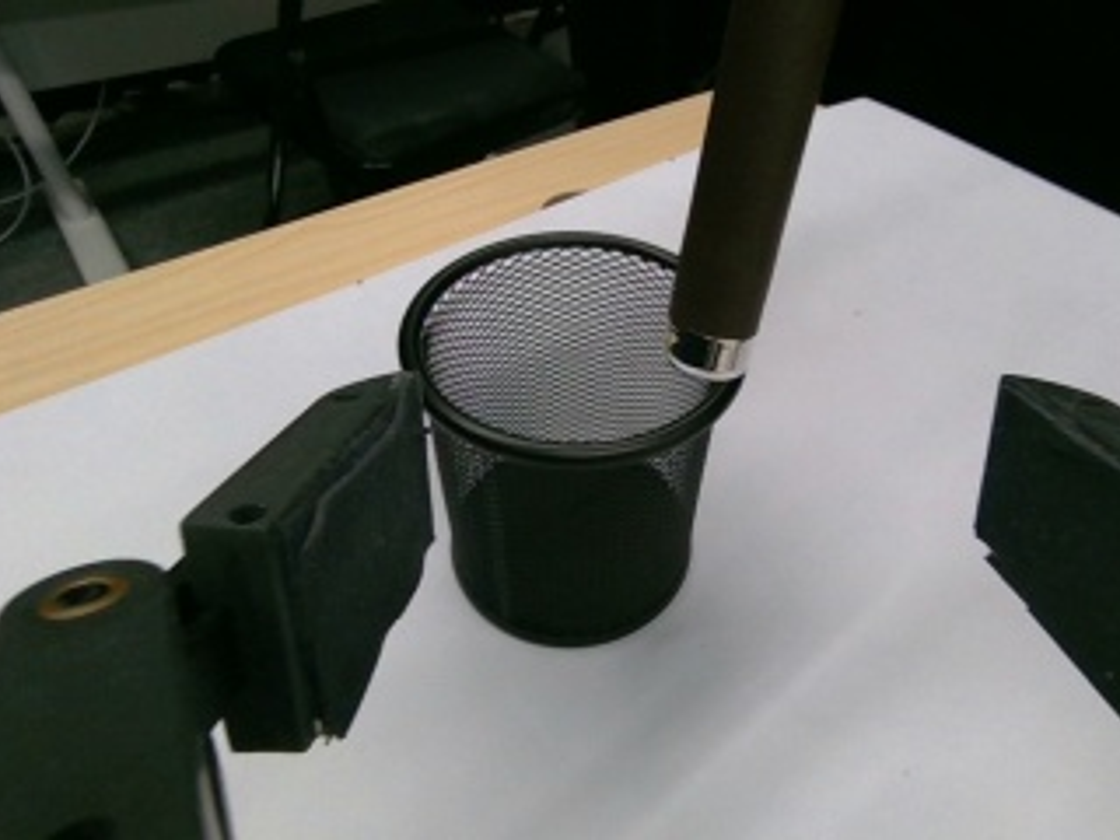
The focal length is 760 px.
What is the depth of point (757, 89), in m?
0.122
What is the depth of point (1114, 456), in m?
0.081
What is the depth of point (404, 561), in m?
0.095
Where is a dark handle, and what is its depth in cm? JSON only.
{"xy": [778, 36], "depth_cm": 12.0}
